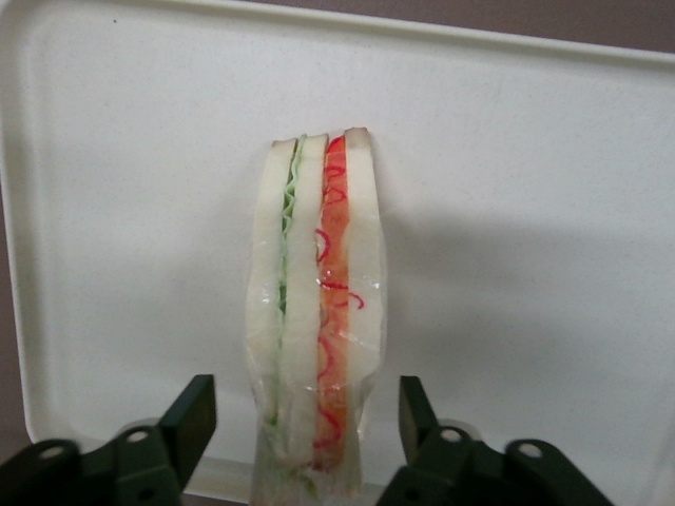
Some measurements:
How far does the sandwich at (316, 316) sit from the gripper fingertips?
approximately 38 millimetres
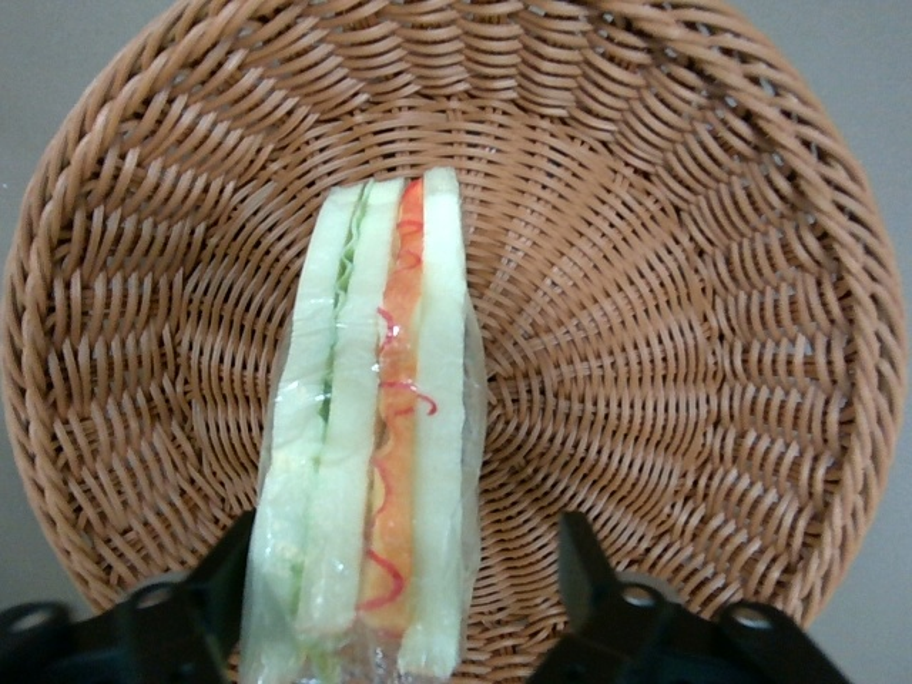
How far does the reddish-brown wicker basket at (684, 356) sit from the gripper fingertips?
approximately 121 millimetres
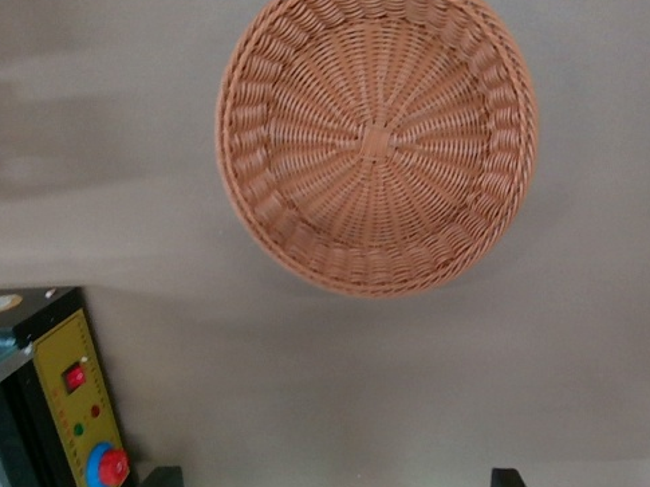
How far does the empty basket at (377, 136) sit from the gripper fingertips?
approximately 409 millimetres
